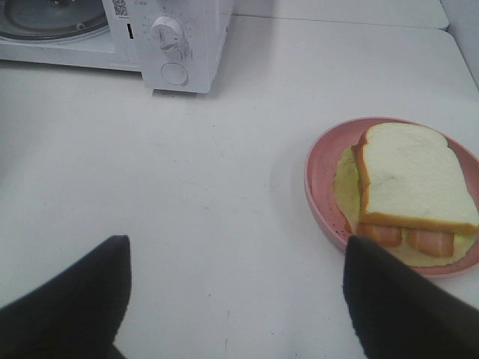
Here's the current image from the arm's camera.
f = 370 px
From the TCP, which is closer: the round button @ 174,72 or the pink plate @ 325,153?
The pink plate, it's closer.

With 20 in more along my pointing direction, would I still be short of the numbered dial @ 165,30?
no

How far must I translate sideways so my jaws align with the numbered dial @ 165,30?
Roughly 3.1 in to the left for the numbered dial @ 165,30.

